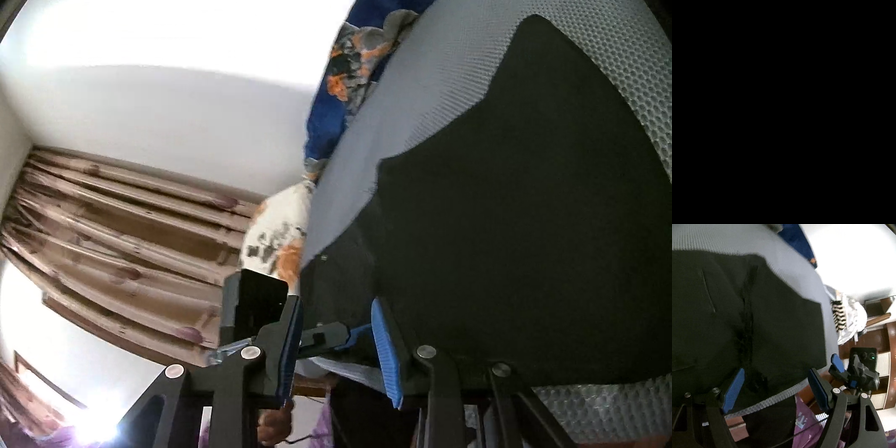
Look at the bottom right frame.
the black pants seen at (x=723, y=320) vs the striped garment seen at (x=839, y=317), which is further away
The striped garment

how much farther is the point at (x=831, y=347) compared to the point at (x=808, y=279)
0.071 meters

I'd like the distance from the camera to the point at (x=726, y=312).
0.115 meters

